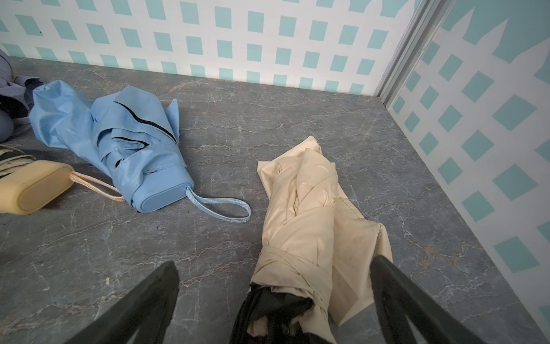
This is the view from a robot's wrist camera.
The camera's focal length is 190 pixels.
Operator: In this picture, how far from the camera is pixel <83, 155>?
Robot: 21.6 centimetres
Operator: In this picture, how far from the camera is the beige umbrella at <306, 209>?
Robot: 15.9 centimetres
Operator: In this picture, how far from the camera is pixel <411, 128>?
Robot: 36.5 centimetres
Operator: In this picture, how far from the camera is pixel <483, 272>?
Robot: 20.0 centimetres
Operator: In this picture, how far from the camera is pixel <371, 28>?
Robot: 37.8 centimetres
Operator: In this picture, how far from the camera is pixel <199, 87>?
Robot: 36.7 centimetres
